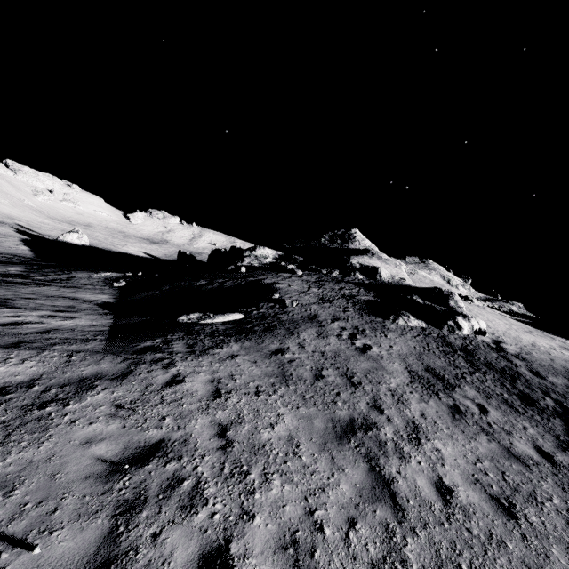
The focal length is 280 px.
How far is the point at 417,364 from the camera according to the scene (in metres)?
11.6

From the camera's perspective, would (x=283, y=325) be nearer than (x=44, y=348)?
No

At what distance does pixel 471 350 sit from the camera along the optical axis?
14.8 meters

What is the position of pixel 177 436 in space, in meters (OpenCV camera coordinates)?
(-1.88, 2.67, 5.00)

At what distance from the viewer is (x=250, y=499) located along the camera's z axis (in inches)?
161

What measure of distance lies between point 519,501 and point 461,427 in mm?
2265

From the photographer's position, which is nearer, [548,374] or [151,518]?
[151,518]

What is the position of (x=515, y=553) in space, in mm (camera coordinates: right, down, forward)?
(3336, 3888, 4113)

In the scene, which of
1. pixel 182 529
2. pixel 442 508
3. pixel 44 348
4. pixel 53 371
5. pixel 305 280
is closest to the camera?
pixel 182 529

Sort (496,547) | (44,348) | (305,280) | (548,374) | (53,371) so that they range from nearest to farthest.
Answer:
(496,547) → (53,371) → (44,348) → (548,374) → (305,280)

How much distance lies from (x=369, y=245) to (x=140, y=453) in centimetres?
4888

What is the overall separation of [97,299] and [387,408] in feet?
50.2

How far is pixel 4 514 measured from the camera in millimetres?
3234

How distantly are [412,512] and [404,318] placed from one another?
14.2 metres

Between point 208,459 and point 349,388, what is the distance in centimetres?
482

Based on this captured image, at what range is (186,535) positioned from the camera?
3.40 metres

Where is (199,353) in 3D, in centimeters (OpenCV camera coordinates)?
(-259, 210, 867)

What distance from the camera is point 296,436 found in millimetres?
5707

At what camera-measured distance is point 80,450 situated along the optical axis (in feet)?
14.0

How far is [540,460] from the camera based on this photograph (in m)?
6.75

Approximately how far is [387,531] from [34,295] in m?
15.3

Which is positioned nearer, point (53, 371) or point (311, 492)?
point (311, 492)

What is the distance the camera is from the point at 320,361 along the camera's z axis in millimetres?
9766
